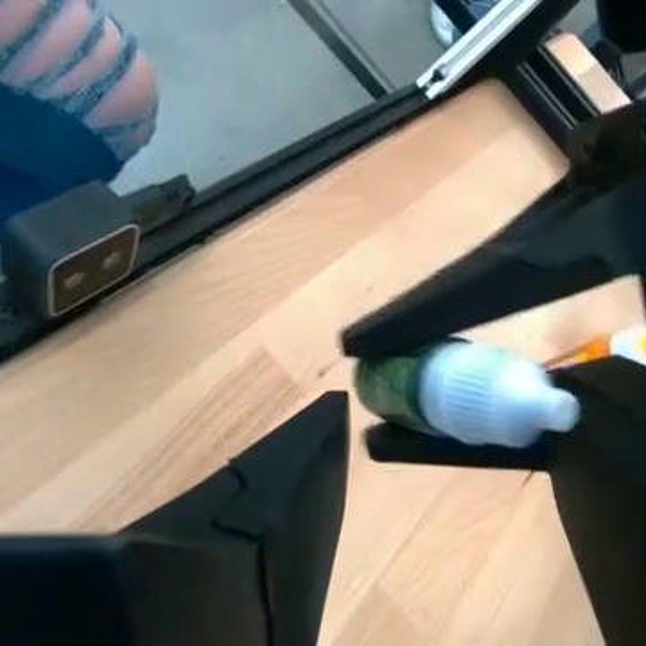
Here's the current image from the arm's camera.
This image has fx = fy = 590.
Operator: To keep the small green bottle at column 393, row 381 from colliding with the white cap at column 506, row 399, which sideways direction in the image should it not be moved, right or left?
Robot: right
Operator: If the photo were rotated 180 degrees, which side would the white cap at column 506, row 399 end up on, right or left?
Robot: left
